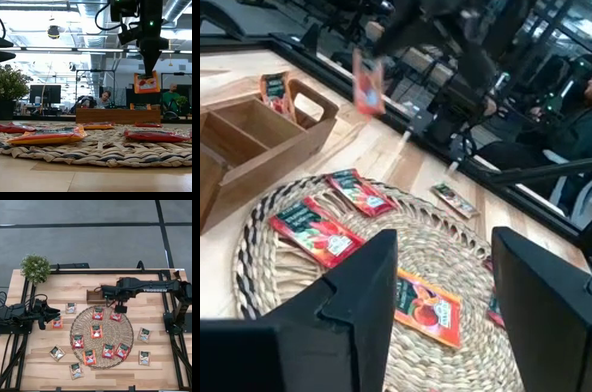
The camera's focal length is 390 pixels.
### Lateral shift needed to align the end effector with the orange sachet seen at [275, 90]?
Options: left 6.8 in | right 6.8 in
left 6.8 in

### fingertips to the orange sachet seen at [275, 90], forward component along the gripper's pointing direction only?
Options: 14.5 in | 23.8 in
14.5 in

